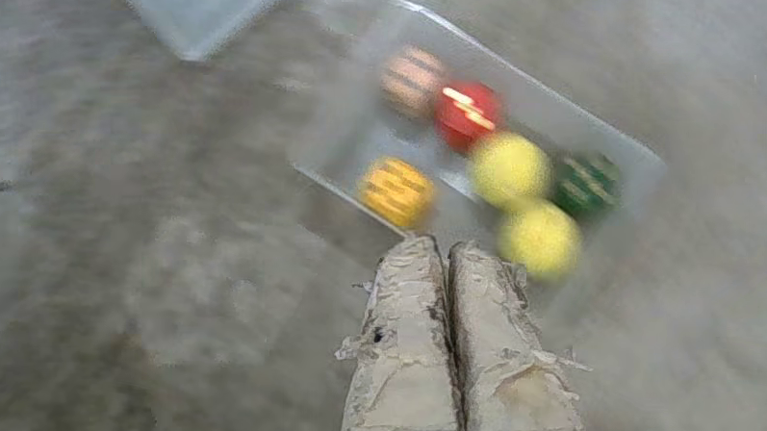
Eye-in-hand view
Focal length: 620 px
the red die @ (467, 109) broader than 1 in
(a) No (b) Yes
b
